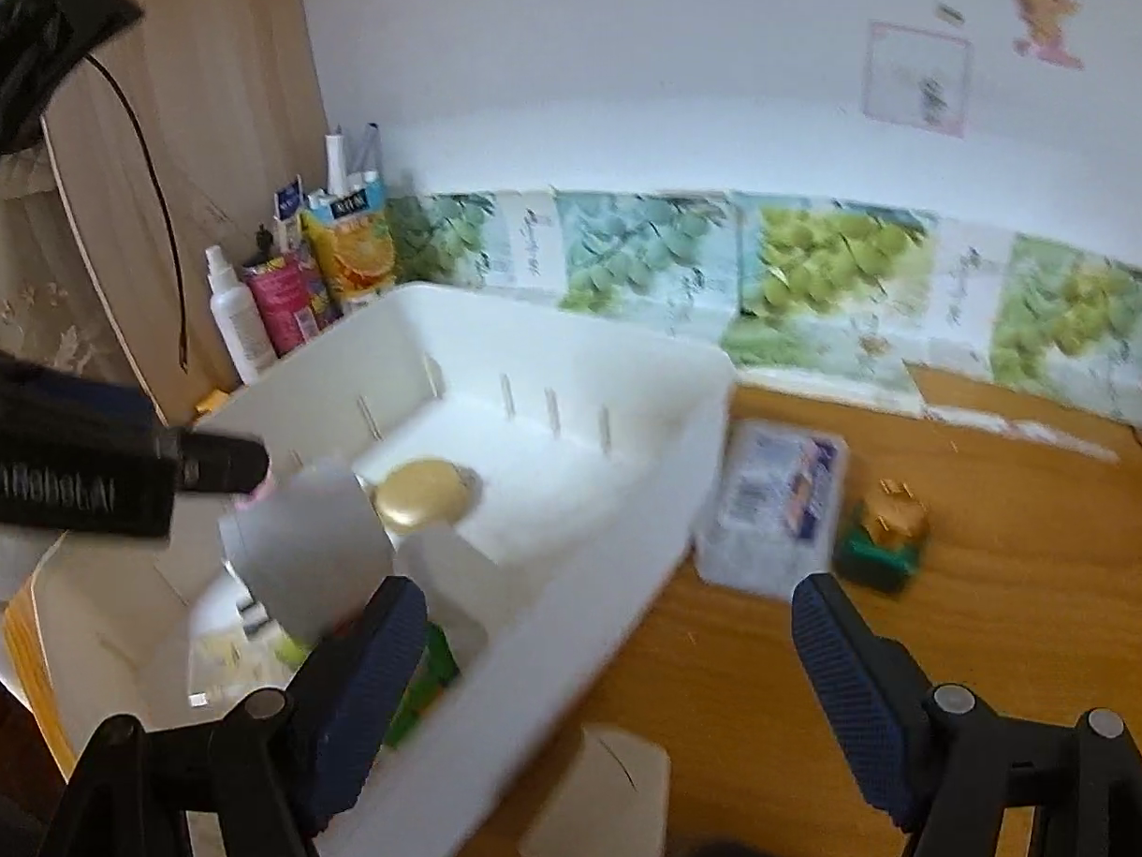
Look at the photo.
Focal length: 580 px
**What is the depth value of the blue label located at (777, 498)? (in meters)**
0.257 m

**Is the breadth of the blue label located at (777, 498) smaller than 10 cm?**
yes

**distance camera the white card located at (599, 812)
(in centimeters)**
16.6 cm

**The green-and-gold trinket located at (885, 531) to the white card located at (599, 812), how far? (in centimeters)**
16.3 cm

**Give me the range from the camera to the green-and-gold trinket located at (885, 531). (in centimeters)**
22.9 cm

